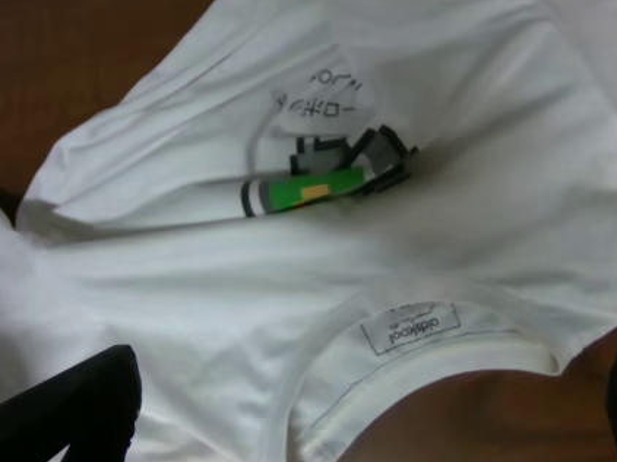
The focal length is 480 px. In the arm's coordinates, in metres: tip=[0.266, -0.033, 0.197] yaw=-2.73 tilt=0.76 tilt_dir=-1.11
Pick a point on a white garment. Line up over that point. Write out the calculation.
White garment: pixel (568, 67)
Going straight down, the gripper lands at: (387, 376)
Offset right in the picture ≈ 0.122 m
Offset up in the picture ≈ 0.197 m
Picture right, in the arm's axes = (cos(yaw), sin(yaw)) = (cos(-2.73), sin(-2.73)) = (-0.916, -0.400)
Picture up, in the arm's axes = (-sin(yaw), cos(yaw)) = (0.400, -0.916)
Move = offset right * picture right + offset up * picture up = 0.122 * (-0.916, -0.400) + 0.197 * (0.400, -0.916) = (-0.033, -0.229) m
New position = tip + move = (0.266, -0.033) + (-0.033, -0.229) = (0.233, -0.262) m
Length of the move = sqrt((-0.033)^2 + (-0.229)^2) = 0.231 m
Lined up before the move (within 0.02 m)? 0.231 >= 0.02, so no
